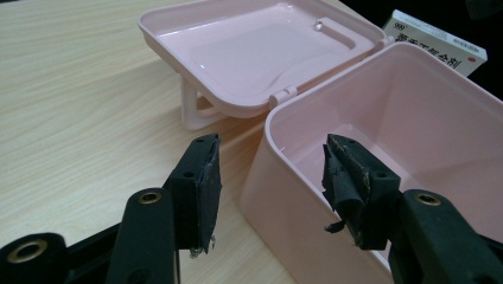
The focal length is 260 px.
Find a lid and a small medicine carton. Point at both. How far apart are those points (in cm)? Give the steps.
Lid: pixel (254, 50), depth ≈ 26.0 cm
Small medicine carton: pixel (463, 56), depth ≈ 36.2 cm
Gap across the image ≈ 29.8 cm
Depth gap = 36.2 - 26.0 = 10.2 cm
Distance = √(gap across the image² + depth gap²) = √(29.8² + 10.2²) = 31.5 cm
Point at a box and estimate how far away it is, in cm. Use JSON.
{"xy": [311, 65], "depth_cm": 24.3}
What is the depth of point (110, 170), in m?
0.252
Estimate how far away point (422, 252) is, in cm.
5.6
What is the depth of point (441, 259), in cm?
5.0
